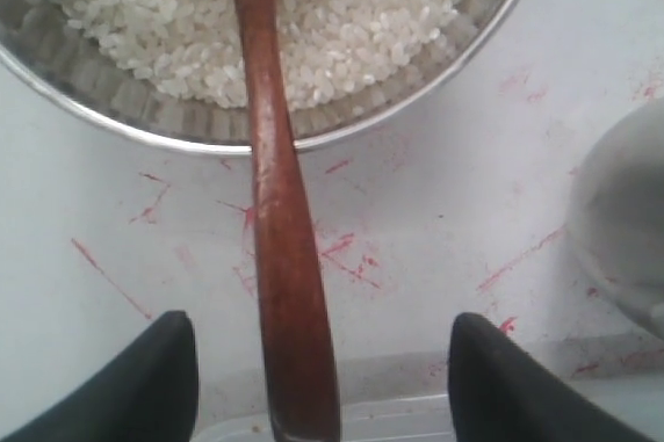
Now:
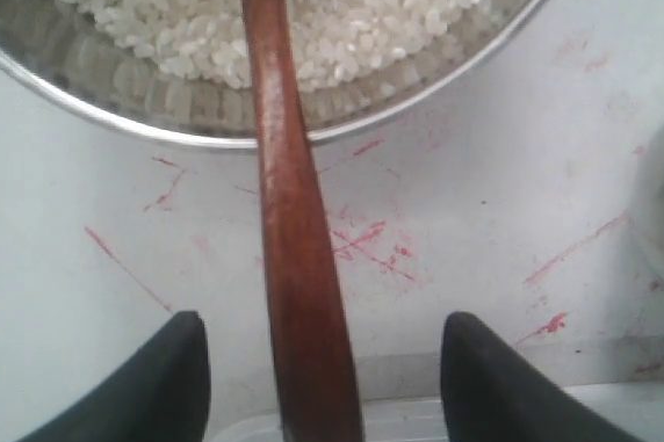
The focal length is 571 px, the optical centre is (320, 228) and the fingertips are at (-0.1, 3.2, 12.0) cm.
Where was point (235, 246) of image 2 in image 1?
[214, 257]
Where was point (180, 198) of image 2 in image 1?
[164, 212]
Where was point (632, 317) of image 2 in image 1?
[571, 321]
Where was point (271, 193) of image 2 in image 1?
[263, 191]
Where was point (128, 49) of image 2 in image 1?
[128, 71]
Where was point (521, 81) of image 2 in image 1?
[471, 110]
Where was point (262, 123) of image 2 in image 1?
[256, 132]
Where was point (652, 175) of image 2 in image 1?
[585, 192]
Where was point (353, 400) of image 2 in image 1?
[331, 381]
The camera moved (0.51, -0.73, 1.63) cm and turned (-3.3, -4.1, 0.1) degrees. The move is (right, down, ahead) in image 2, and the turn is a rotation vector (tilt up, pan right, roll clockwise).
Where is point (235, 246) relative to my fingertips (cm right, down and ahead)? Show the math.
In image 1: (214, 257)
Lens distortion: small
With the camera's turn undone = (214, 257) rotated by (3.3, 4.1, -0.1) degrees = (256, 224)
Disparity in y = 224 - 246 = -22 px
Pixels from centre = 224 - 228 = -4 px
Depth = (focal length × move down - pixels from centre × move ahead) / disparity = (571 × (-0.73) - (-4) × 1.63) / (-22) = (-416.83 - (-6.52)) / (-22) = -410.31 / (-22) = 18.7 cm
Right of the camera = (x - centre x) × depth / focal length = (235 - 320) × 18.7 / 571 = -2.8 cm
Down from the camera = (y - centre y) × depth / focal length = (246 - 228) × 18.7 / 571 = 0.6 cm
From the fingertips = (right, down, depth) - fingertips = (-2.8, 0.6, 18.7) - (-0.1, 3.2, 12.0) = (-2.7, -2.6, 6.7) cm
Would the fingertips close on that exact spot? no
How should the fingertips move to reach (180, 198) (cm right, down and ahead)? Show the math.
In image 1: (164, 212)
Lens distortion: small
With the camera's turn undone = (164, 212) rotated by (3.3, 4.1, -0.1) degrees = (207, 180)
Disparity in x = 207 - 180 = 27 px
Pixels from centre = 207 - 320 = -113 px
Depth = (focal length × move right - pixels from centre × move ahead) / disparity = (571 × 0.51 - (-113) × 1.63) / 27 = (291.21 - (-184.19)) / 27 = 475.4 / 27 = 17.6 cm
Right of the camera = (x - centre x) × depth / focal length = (180 - 320) × 17.6 / 571 = -4.3 cm
Down from the camera = (y - centre y) × depth / focal length = (198 - 228) × 17.6 / 571 = -0.9 cm
From the fingertips = (right, down, depth) - fingertips = (-4.3, -0.9, 17.6) - (-0.1, 3.2, 12.0) = (-4.2, -4.1, 5.6) cm
Would the fingertips close on that exact spot? no
